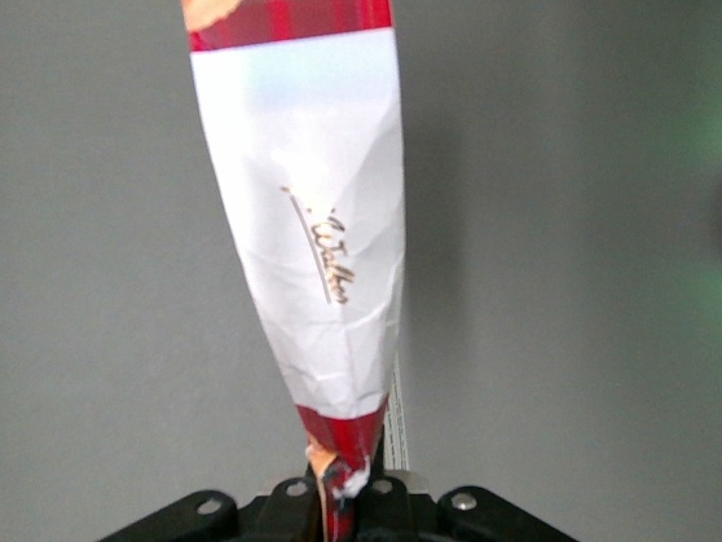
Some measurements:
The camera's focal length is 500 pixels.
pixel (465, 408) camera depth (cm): 48
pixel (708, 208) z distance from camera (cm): 48
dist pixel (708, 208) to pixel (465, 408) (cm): 31
